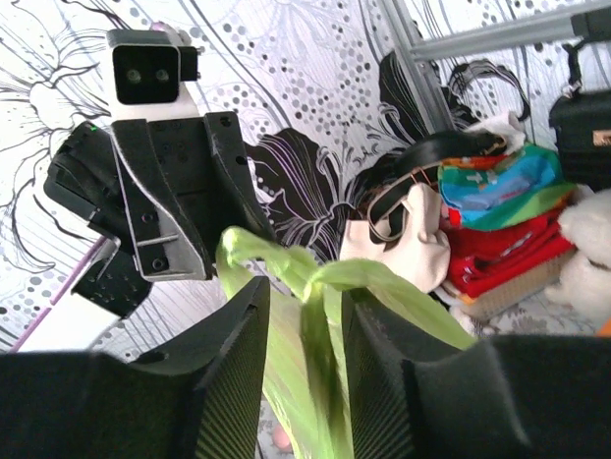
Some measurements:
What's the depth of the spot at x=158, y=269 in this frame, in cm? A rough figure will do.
Around 23 cm.
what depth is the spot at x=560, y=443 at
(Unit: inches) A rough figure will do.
It's about 1 in away.
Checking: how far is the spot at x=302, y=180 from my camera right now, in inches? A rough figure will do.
Close to 33 in.
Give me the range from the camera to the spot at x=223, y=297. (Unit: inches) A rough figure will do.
Its depth is about 34 in.
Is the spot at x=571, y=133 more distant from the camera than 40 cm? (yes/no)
yes
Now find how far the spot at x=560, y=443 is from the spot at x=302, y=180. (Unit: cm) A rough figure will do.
About 82 cm, straight-line.
